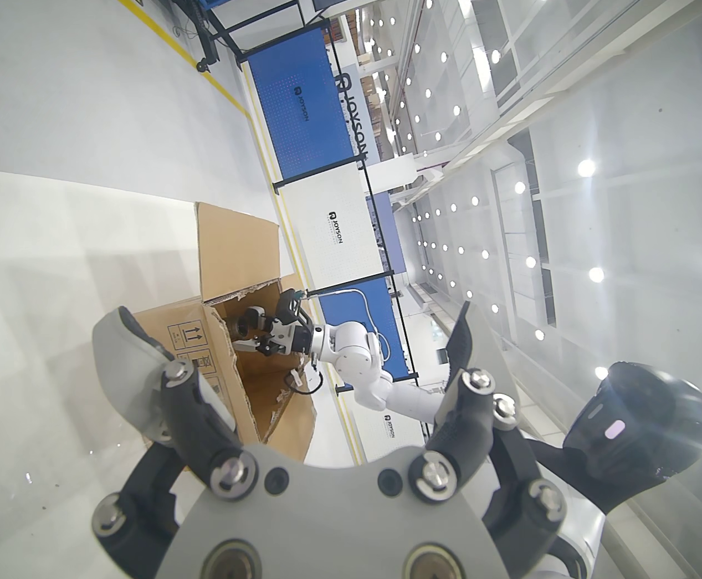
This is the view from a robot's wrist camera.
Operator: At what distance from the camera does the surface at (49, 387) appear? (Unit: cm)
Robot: 23.9 cm
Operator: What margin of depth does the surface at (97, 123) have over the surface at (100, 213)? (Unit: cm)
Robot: 65.2 cm
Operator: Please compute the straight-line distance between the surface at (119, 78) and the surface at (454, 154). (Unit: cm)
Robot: 591.9 cm
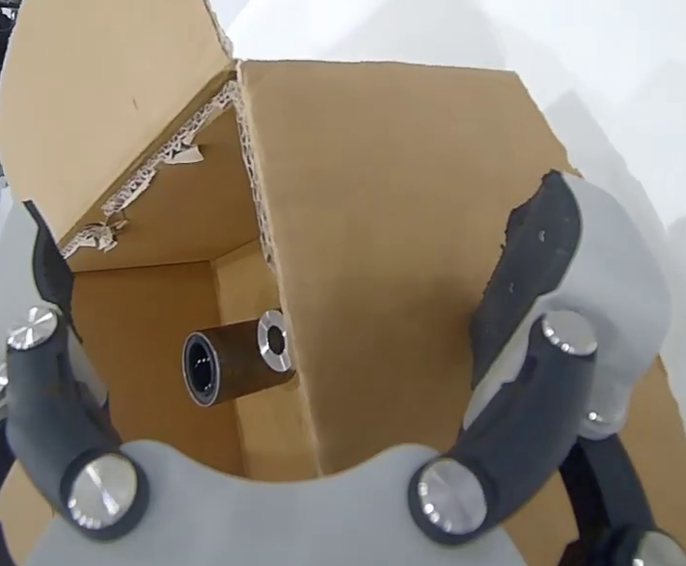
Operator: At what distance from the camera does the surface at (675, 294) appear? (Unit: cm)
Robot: 20.0 cm
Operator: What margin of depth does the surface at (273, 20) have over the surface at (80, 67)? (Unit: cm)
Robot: 16.8 cm
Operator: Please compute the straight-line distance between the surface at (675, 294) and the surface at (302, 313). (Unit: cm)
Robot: 16.5 cm
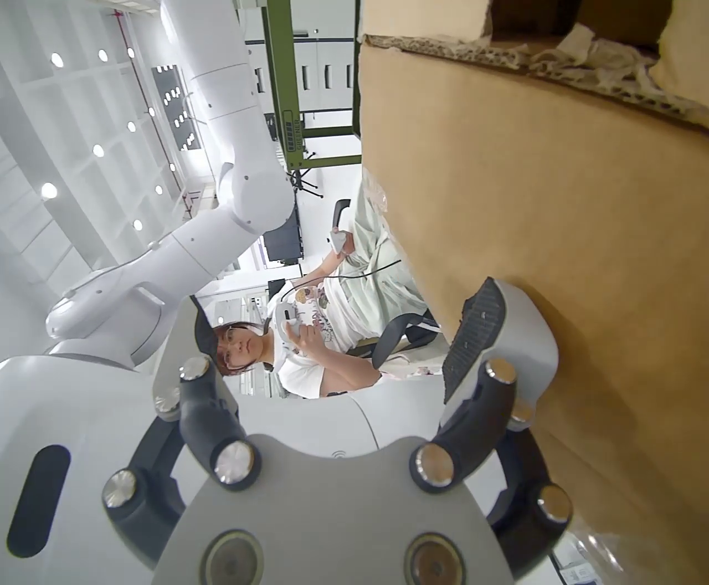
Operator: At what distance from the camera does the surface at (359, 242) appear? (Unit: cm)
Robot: 70.3 cm
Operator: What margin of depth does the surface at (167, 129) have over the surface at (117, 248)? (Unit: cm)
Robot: 107.8 cm
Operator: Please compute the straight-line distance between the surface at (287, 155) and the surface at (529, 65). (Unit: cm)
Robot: 81.0 cm
